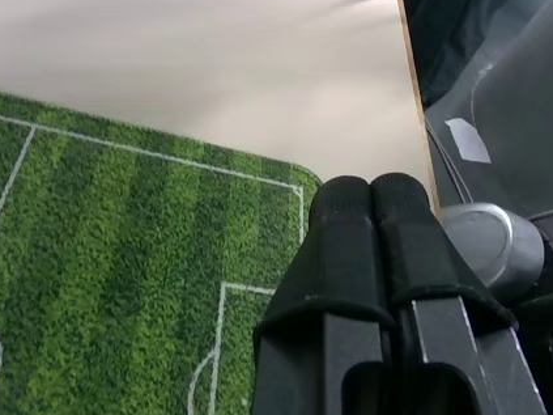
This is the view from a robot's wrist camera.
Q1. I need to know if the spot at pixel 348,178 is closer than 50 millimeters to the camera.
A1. no

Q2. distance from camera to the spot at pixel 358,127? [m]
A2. about 0.244 meters

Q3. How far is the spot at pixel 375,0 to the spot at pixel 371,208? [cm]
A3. about 26.0 centimeters

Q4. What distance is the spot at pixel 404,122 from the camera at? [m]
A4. about 0.256 meters

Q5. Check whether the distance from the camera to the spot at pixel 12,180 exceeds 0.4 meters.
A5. no

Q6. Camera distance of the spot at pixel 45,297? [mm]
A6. about 163 millimeters

